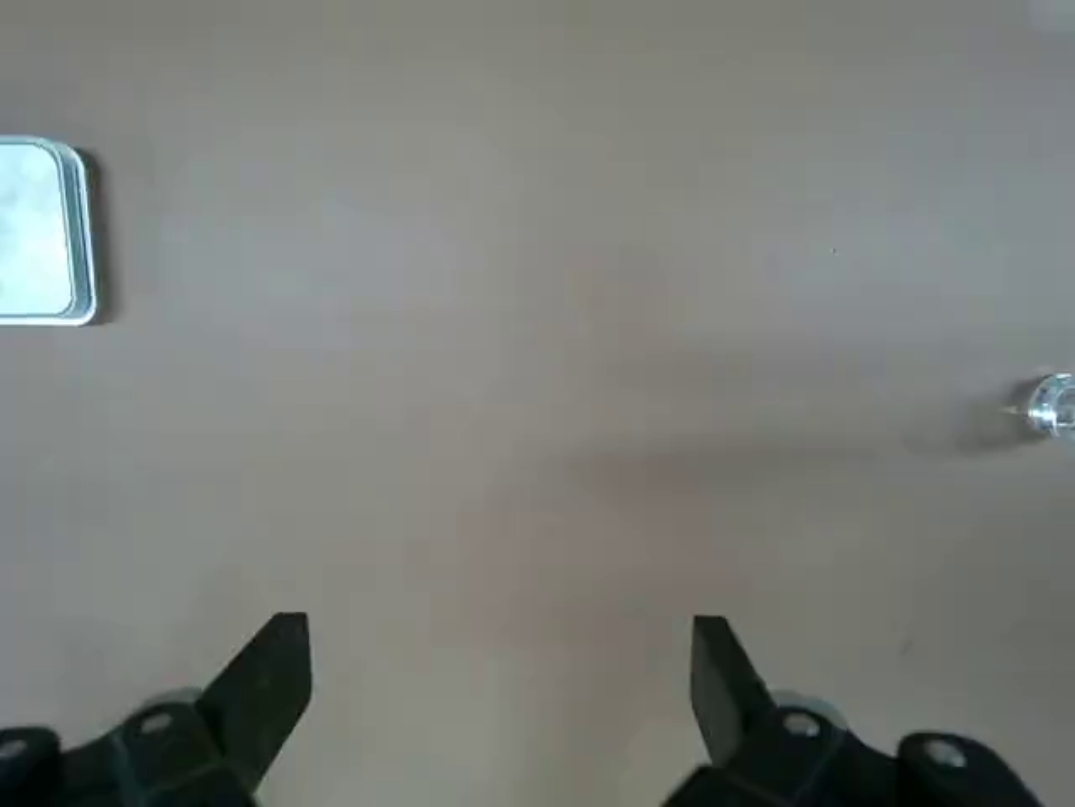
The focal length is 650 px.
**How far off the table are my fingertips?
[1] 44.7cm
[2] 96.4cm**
1

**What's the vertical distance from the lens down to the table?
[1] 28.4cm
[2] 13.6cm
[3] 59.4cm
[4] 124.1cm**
3

